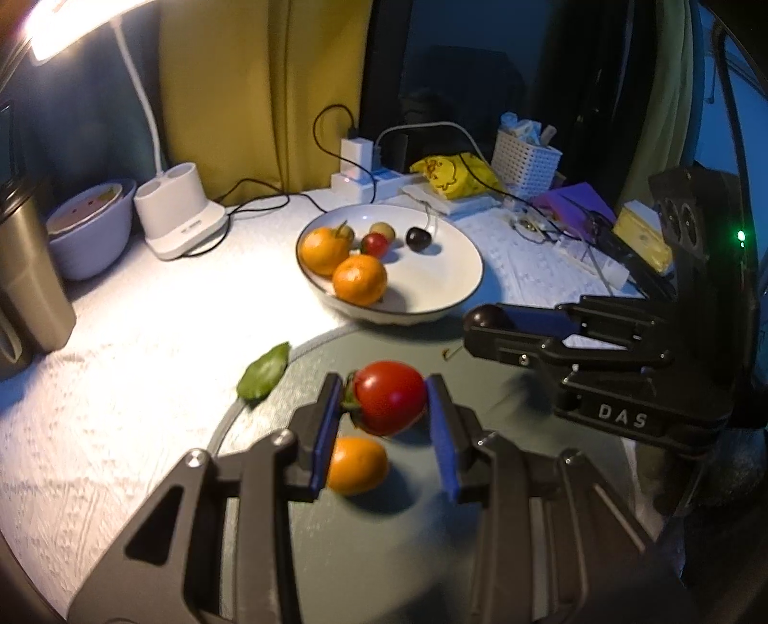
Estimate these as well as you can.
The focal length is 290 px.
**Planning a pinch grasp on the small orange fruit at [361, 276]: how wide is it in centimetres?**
4.2cm wide.

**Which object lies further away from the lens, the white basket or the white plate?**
The farther one is the white basket.

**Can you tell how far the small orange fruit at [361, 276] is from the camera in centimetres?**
21.8cm or so.

